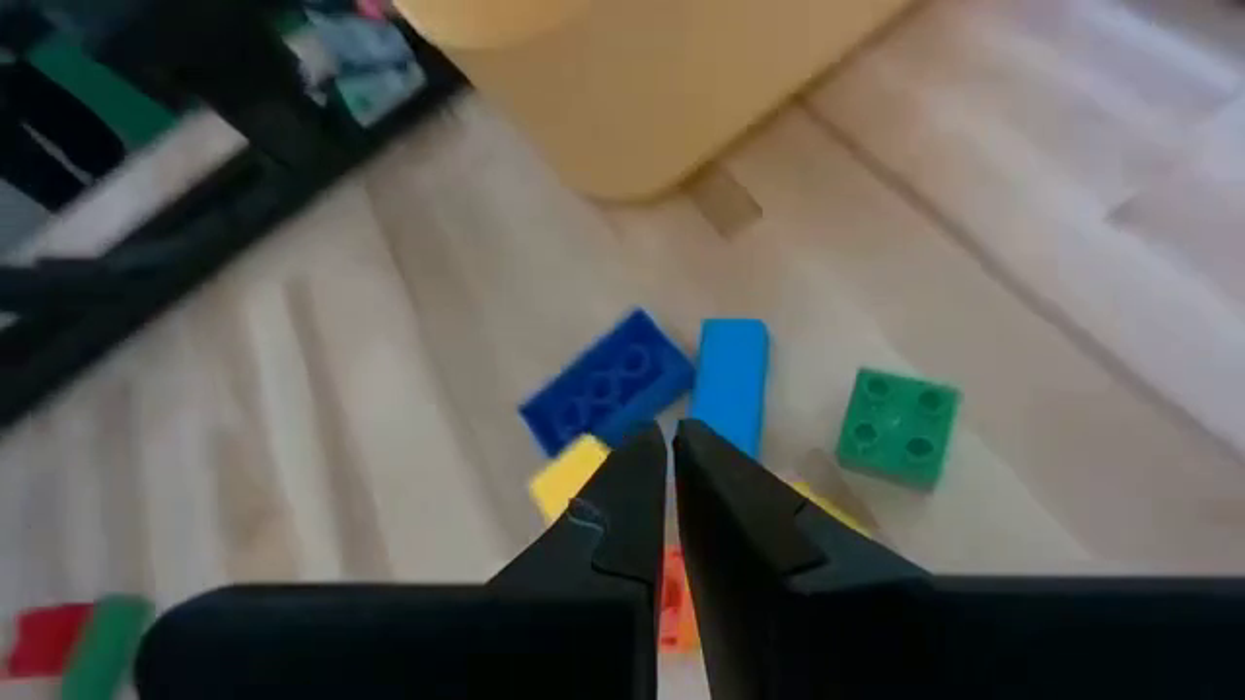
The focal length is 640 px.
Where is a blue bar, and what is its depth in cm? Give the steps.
Pixel: (728, 395)
Edges: (695, 384), (763, 389)
Apparent size = sqrt((763 - 695)^2 + (389 - 384)^2) = 68 px
Real size ≈ 2.5 cm
Distance from the camera = focal length * real size / apparent size = 640 * 2.5 / 68 = 23.5 cm
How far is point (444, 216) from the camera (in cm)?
35.1
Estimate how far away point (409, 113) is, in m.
0.388
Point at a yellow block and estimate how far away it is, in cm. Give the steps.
Pixel: (555, 485)
Edges: (537, 506), (600, 442)
Apparent size = sqrt((600 - 537)^2 + (506 - 442)^2) = 90 px
Real size ≈ 3.2 cm
Distance from the camera = focal length * real size / apparent size = 640 * 3.2 / 90 = 22.8 cm
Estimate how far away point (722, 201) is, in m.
0.289
